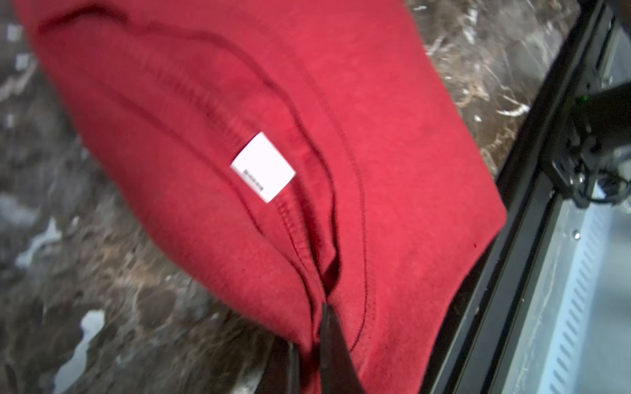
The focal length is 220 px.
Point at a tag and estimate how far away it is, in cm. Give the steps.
Location: (263, 167)
Opposite edges: (244, 147), (284, 187)
Span in pixels = √((284 - 244)² + (187 - 147)²) = 57 px
True span ≈ 2.5 cm
Distance from the camera = focal length × true span / span in pixels = 220 × 2.5 / 57 = 9.6 cm
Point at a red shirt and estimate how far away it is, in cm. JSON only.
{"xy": [392, 136], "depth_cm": 13.6}
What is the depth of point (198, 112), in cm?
9.7
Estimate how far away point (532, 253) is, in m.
0.204
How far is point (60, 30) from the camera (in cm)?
9.0
